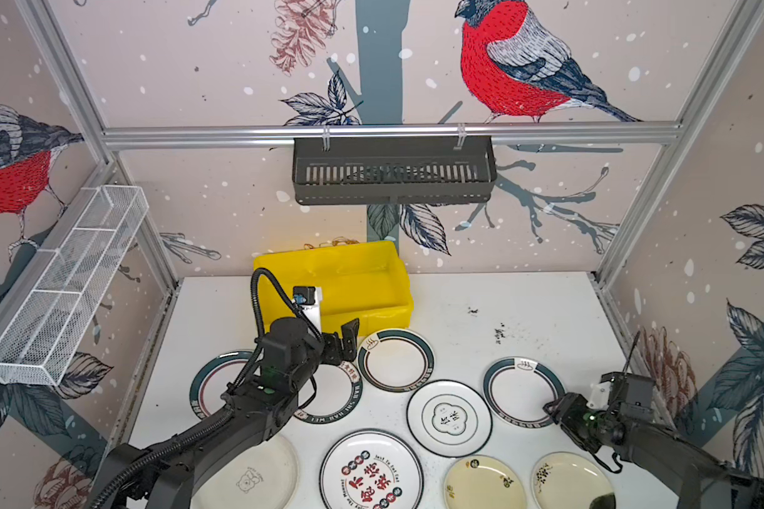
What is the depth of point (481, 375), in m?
1.040
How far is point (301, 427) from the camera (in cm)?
95.5
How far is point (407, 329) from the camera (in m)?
1.123
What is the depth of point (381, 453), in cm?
91.6
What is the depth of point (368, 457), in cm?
91.2
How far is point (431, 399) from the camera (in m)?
1.000
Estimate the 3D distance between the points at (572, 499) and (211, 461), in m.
0.678
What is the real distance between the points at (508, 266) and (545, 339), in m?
0.265
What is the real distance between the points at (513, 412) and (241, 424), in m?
0.624
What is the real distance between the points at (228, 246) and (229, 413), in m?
0.736
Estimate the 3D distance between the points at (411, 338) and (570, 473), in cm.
44.2
